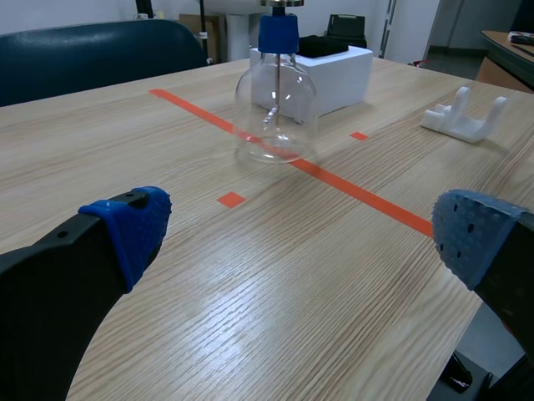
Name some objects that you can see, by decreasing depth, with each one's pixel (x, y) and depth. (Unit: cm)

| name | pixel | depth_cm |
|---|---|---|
| cardboard box | [192, 22] | 254.7 |
| dark blue chair | [37, 64] | 54.0 |
| white box | [340, 80] | 47.6 |
| black cloth | [313, 46] | 46.2 |
| white plastic holder | [450, 120] | 43.7 |
| clear glass bottle | [275, 118] | 33.1 |

